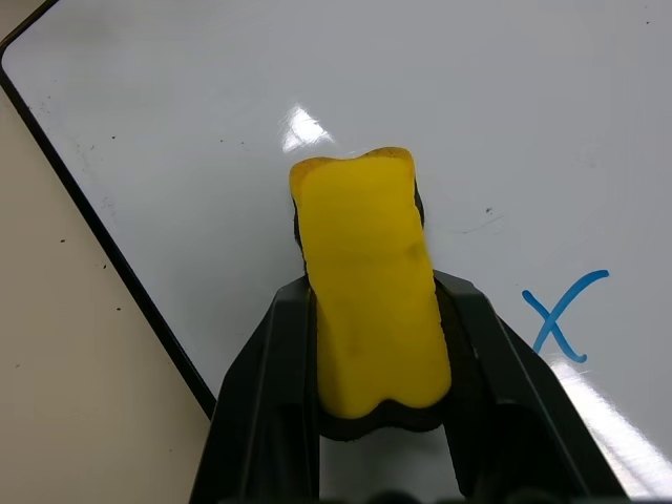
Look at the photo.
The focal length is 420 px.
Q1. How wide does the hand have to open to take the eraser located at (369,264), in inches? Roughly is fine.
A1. The eraser located at (369,264) is approximately 1 inch in width.

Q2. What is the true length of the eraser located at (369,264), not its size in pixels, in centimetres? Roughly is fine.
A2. From one end to the other, the eraser located at (369,264) is roughly 6 centimetres.

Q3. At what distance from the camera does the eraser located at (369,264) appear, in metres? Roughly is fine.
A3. Along the camera's viewing axis, the eraser located at (369,264) is 0.09 metres out.

